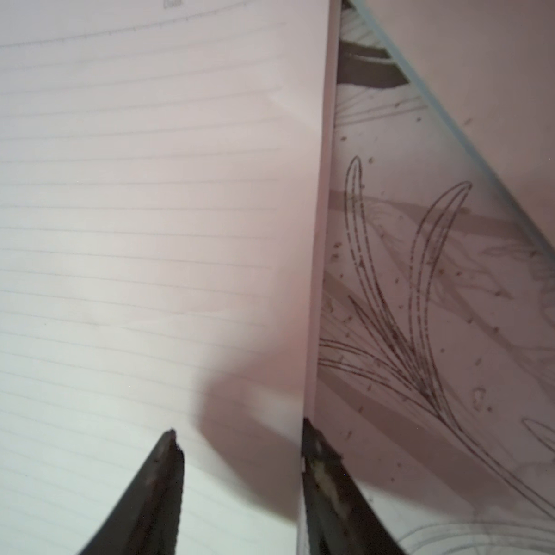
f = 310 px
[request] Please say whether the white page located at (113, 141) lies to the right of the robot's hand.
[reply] No.
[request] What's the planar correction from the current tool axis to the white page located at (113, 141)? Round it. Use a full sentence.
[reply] To line the gripper up with the white page located at (113, 141) in its own frame, it should move 4 cm to the left and 8 cm up.
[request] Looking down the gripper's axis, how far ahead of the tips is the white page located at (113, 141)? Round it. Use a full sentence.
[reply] Along the gripper's pointing direction, the white page located at (113, 141) lies ahead of the fingertips by 5 cm.
